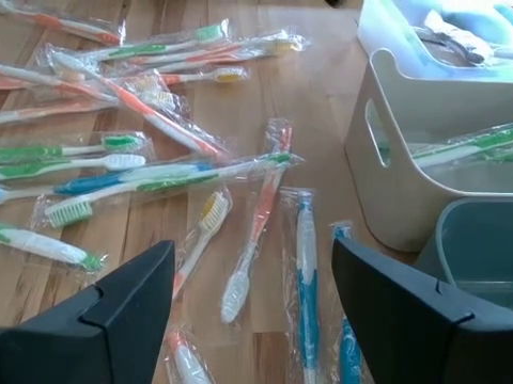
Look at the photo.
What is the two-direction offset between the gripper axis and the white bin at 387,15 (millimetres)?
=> right: 151mm, then up: 101mm
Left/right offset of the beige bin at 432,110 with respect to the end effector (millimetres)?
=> right: 169mm
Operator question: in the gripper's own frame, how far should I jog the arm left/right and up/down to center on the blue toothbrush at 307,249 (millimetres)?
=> right: 45mm, then down: 66mm
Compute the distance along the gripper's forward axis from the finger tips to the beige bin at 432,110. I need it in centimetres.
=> roughly 21.4cm
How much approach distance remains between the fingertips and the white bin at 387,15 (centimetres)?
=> roughly 29.5cm
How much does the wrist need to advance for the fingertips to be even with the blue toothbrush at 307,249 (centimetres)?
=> roughly 11.5cm
